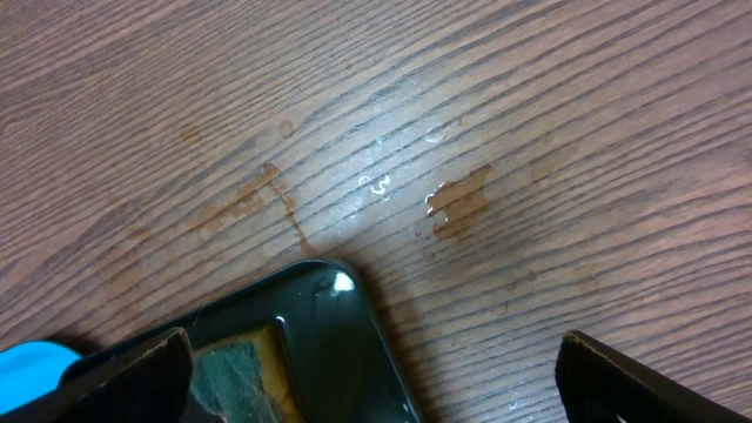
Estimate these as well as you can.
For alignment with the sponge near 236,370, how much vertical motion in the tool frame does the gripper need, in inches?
3.7 inches down in the wrist view.
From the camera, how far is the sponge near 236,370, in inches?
Somewhere near 8.1 inches.
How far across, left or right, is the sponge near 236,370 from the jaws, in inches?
My estimate is 2.9 inches to the left.
